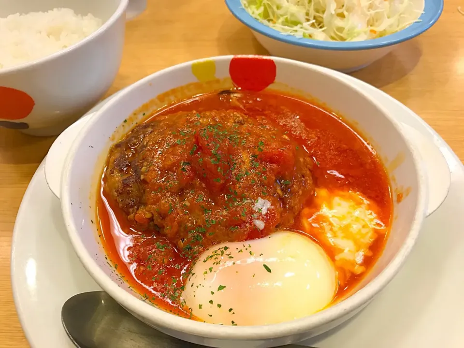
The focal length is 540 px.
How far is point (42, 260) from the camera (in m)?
0.248
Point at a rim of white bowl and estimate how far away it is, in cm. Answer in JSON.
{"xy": [243, 331], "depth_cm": 19.6}
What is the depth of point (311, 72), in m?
0.287
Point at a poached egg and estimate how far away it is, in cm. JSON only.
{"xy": [260, 281], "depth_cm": 24.0}
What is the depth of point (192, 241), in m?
0.252
